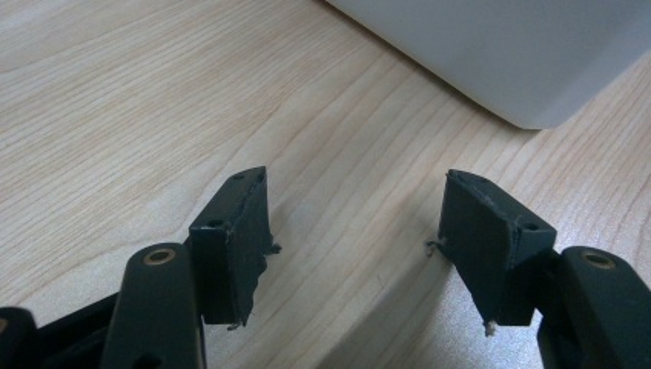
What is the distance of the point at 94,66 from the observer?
13.7 centimetres

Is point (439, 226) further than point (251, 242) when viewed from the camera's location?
Yes

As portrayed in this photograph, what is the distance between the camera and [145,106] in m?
0.13

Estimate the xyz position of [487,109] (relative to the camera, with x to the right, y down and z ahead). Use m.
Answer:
(0.063, -0.029, 0.130)

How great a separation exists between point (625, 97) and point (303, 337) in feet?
0.51

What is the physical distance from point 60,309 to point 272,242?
6.4 cm

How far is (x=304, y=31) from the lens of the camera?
5.81 inches

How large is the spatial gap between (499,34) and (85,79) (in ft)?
0.51

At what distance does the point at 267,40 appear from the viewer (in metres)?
0.14

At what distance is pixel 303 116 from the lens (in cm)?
12.7

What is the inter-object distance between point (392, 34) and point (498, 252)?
0.322 ft

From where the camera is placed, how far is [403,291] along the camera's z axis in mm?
100

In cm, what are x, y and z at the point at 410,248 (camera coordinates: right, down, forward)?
(2.7, 2.0, 10.5)

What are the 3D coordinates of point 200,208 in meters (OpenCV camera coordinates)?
(-0.041, 0.008, 0.110)

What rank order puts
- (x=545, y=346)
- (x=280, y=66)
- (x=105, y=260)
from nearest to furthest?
(x=545, y=346) → (x=105, y=260) → (x=280, y=66)

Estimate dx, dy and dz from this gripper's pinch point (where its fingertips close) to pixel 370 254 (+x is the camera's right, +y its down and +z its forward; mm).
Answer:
(5, 14, -9)

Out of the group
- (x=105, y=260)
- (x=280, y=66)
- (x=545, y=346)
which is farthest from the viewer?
(x=280, y=66)

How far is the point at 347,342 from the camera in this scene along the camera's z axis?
9.3cm

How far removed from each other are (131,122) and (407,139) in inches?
4.10

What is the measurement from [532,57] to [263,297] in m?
0.11

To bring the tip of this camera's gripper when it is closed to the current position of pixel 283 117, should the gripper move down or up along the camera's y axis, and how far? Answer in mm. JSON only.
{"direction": "up", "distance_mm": 33}

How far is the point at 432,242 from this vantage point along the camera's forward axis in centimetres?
10.6

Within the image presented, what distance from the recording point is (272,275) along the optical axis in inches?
3.98

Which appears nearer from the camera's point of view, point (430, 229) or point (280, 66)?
point (430, 229)

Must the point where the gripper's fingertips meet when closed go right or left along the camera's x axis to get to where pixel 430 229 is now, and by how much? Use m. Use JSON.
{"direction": "right", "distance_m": 0.025}

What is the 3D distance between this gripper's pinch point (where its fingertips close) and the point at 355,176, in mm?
11

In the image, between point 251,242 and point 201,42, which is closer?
point 251,242
